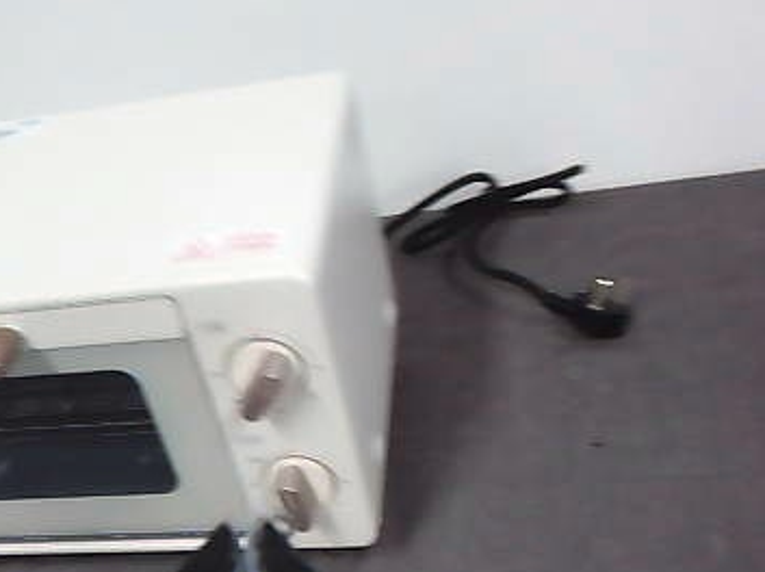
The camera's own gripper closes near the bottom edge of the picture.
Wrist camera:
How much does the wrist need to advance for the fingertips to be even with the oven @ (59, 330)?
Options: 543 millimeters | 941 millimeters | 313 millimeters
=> 313 millimeters
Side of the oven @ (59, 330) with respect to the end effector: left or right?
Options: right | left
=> left
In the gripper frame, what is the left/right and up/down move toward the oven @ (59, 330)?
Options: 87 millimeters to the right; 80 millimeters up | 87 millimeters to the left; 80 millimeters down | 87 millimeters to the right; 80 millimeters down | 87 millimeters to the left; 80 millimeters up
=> 87 millimeters to the left; 80 millimeters down
